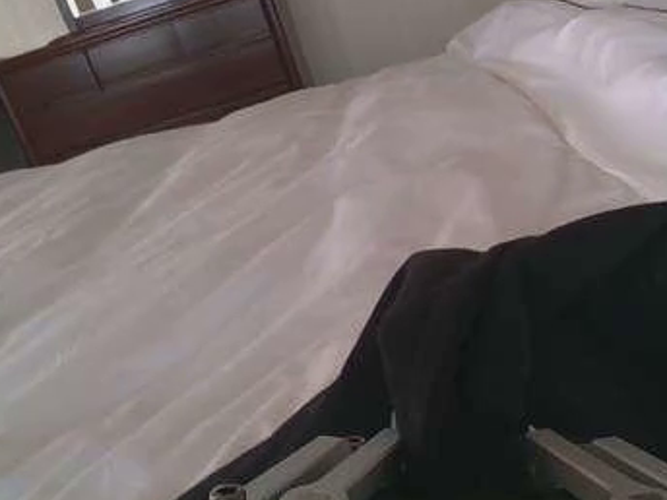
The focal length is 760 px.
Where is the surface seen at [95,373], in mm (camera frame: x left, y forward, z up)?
(168, 565, -88)

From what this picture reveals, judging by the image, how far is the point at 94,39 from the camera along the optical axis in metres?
3.030

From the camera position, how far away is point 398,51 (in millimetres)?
3487

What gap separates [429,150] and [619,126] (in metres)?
0.200

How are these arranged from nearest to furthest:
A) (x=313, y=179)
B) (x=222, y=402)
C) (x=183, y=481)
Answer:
(x=183, y=481) → (x=222, y=402) → (x=313, y=179)

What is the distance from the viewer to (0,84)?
10.191 feet

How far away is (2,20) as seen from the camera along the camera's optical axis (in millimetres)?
3494

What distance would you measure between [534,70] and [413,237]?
52.9 cm

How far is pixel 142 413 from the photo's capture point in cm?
49.7

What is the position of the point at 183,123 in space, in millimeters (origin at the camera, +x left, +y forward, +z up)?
(594, 3129, 510)

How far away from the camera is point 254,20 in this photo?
9.786 ft

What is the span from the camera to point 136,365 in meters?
0.562

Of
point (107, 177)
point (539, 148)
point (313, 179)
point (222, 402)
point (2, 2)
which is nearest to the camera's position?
point (222, 402)

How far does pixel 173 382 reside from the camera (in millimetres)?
524

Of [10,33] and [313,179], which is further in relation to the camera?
[10,33]

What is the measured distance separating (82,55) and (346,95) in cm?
199.0

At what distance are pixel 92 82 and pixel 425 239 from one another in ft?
9.123

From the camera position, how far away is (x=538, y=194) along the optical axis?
603 millimetres

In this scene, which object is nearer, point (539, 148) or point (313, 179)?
point (539, 148)

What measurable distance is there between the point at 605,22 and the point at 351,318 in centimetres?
49.1

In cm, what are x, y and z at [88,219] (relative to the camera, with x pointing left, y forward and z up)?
(30.9, 100.6, 3.8)

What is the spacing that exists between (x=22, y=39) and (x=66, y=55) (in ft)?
1.997

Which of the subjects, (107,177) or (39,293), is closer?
(39,293)
